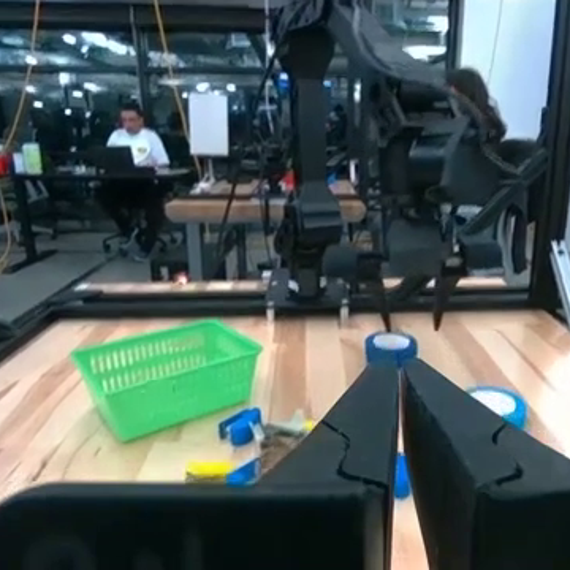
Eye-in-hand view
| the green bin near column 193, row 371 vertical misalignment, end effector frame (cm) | down: 16.9 |
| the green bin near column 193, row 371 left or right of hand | left |
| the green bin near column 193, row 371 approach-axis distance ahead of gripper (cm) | 30.8 |
